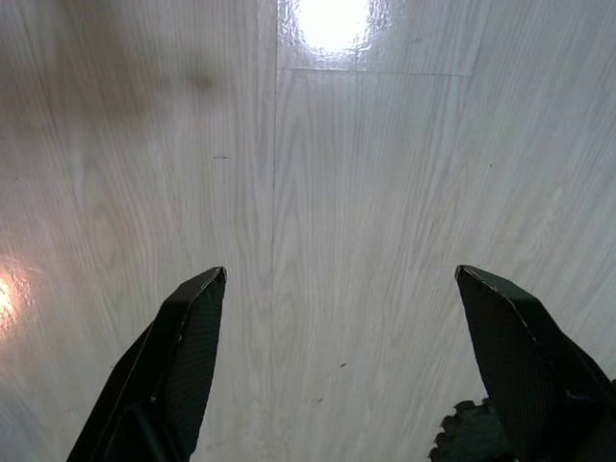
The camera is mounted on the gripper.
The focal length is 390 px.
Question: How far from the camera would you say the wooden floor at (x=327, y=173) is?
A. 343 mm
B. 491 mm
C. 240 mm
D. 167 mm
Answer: A

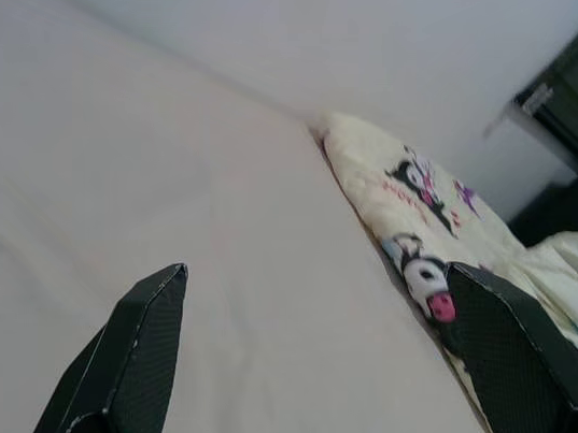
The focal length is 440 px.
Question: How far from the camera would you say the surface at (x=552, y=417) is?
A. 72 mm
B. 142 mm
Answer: A

